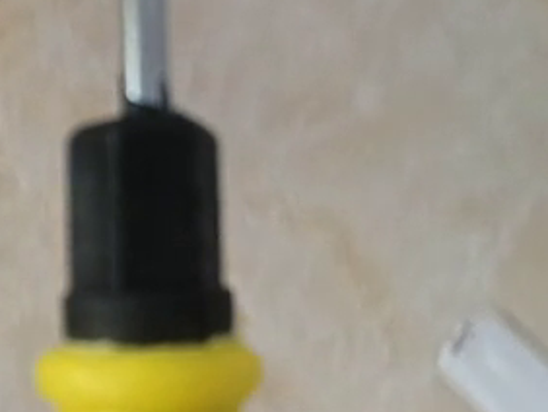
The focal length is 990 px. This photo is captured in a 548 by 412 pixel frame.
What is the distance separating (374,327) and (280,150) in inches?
3.38

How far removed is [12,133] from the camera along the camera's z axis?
1.496 feet

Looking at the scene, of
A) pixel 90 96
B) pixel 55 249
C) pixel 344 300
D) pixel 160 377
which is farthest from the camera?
pixel 90 96

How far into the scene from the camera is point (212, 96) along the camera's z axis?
42.4 centimetres

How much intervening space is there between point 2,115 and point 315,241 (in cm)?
17.8

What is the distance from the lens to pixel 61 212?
427 millimetres

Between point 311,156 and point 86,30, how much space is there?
14.4cm

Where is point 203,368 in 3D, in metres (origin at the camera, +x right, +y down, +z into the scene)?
(-0.005, 0.012, 0.076)

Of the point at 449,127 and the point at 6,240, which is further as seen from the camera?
the point at 6,240

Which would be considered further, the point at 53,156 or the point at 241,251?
the point at 53,156

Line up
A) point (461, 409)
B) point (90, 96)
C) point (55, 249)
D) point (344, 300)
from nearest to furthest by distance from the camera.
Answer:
1. point (461, 409)
2. point (344, 300)
3. point (55, 249)
4. point (90, 96)

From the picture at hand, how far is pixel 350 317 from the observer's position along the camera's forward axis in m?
0.361

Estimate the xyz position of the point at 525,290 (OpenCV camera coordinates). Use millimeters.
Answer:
(87, 29, 343)

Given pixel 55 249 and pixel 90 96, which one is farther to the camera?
pixel 90 96

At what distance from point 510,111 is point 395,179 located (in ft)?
0.165

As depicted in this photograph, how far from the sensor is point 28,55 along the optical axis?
47.5 cm

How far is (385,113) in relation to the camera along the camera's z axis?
15.40 inches

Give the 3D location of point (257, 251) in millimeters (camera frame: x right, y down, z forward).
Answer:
(-6, 18, 386)

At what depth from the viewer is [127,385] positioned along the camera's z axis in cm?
7.4

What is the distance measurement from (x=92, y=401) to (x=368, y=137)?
1.056ft

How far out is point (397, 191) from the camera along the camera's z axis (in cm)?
37.6

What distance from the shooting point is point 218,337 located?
0.259ft

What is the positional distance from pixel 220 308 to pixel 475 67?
32.3 centimetres
